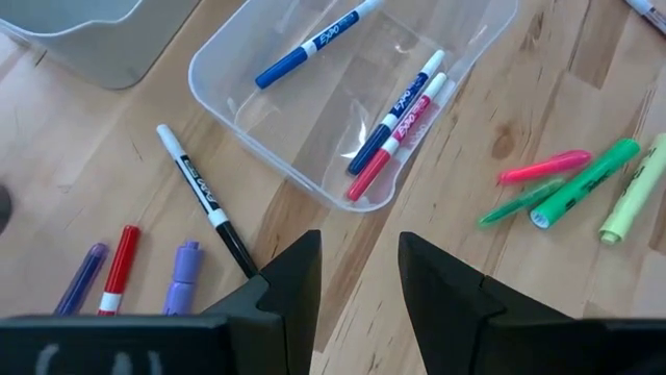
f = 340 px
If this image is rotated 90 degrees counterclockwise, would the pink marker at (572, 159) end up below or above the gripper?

above

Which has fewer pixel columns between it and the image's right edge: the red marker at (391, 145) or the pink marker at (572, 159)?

the pink marker

